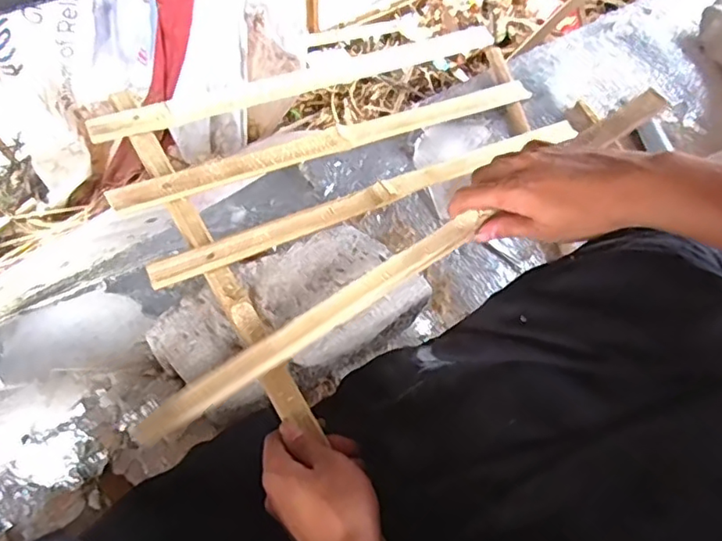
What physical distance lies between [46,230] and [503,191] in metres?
1.119

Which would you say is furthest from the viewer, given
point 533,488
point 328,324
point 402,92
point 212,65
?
point 402,92

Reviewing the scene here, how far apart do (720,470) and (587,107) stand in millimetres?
494

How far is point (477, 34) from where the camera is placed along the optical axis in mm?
779

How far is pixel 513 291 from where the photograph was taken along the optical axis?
449mm

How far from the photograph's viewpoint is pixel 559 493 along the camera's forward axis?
0.392 m

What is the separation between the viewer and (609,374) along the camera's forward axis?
0.390 meters

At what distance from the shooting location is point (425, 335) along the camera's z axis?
626mm

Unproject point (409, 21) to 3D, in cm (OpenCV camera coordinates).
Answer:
(12.2, -62.4, 148.2)

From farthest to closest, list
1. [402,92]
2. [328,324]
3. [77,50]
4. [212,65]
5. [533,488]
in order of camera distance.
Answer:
[402,92] > [212,65] > [77,50] > [328,324] > [533,488]

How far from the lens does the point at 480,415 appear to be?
1.456 ft

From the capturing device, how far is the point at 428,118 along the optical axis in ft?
2.268

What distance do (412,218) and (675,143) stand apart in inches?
13.62

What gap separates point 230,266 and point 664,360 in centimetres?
36.1

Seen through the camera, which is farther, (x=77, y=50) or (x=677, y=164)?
(x=77, y=50)

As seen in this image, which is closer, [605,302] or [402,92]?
[605,302]

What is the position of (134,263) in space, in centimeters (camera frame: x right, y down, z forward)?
(-25.1, -0.8, 65.6)

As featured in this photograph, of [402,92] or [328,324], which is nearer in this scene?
[328,324]

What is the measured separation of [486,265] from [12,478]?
0.508 m

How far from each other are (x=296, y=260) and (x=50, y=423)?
27.0 centimetres

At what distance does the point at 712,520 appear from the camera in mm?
353

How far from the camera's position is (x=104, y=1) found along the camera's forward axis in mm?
929

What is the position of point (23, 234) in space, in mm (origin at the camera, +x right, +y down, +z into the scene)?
(-713, -77, 1247)
